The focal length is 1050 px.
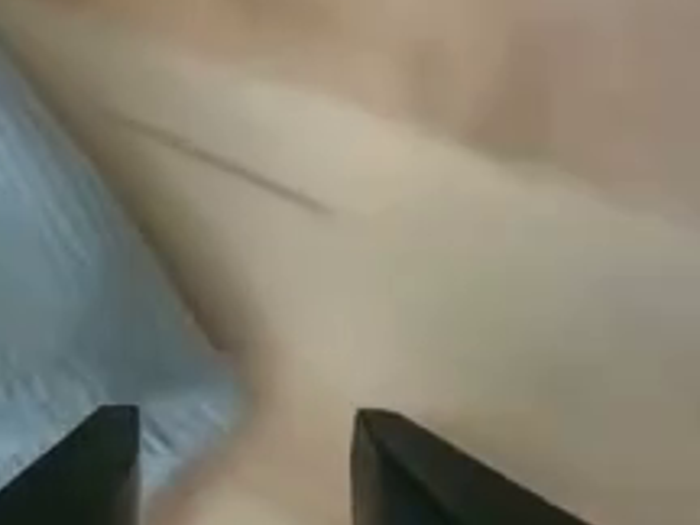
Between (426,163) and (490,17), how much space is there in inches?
0.66

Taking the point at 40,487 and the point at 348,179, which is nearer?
the point at 40,487

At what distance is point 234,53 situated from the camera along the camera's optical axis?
12.7 centimetres

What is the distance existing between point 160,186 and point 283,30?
24 millimetres

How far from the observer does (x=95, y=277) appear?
0.125m

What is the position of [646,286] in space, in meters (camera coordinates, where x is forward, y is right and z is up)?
(0.109, 0.028, -0.002)

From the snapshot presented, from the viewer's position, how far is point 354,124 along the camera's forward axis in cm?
12.1

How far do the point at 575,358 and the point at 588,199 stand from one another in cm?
1.6

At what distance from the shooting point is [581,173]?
111mm

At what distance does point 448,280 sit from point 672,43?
3.2cm

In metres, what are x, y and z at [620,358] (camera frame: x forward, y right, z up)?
(0.109, 0.026, -0.009)

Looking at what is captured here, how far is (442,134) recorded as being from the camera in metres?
0.117

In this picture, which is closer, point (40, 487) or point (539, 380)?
point (40, 487)

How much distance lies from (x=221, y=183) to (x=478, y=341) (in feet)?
0.118

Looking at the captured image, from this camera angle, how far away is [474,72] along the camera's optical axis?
0.382 ft

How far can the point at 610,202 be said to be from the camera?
0.110 metres

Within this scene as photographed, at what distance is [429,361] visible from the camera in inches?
4.56

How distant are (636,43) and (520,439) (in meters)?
0.041

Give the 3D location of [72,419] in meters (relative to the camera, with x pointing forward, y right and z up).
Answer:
(0.122, -0.033, -0.019)

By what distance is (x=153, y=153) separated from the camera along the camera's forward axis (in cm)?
13.0
